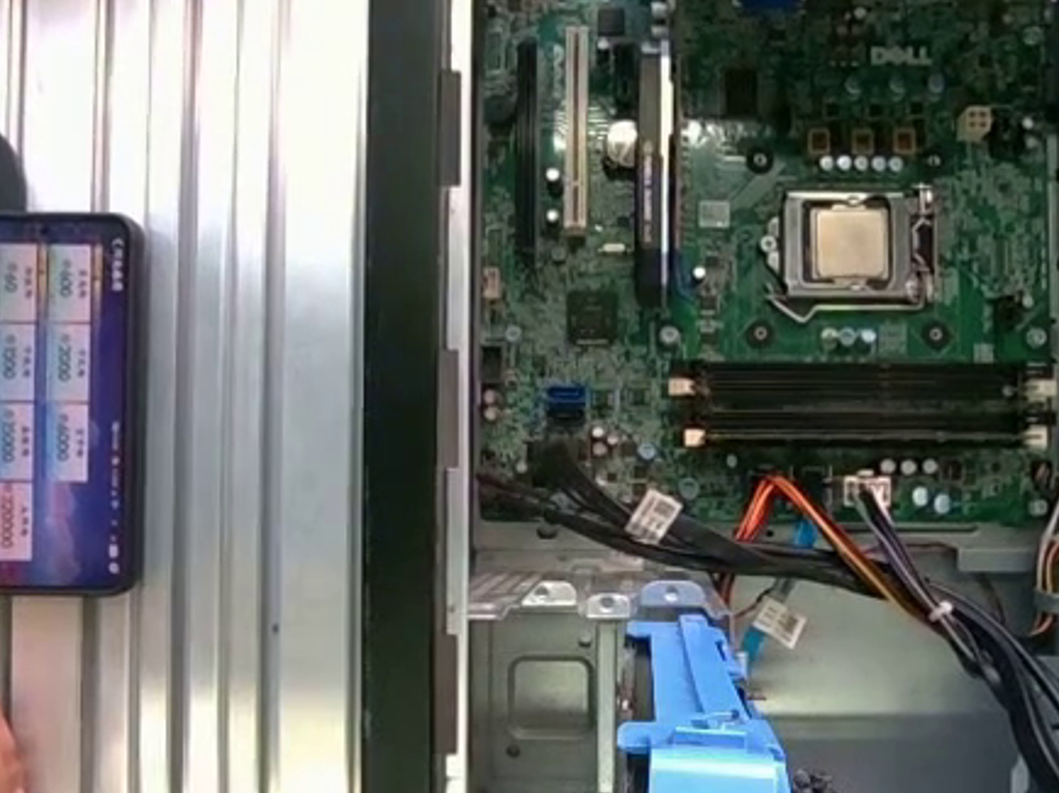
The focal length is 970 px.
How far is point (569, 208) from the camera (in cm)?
40.0
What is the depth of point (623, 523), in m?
0.34
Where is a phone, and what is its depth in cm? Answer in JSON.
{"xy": [50, 406], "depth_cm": 41.5}
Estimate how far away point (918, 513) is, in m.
0.41
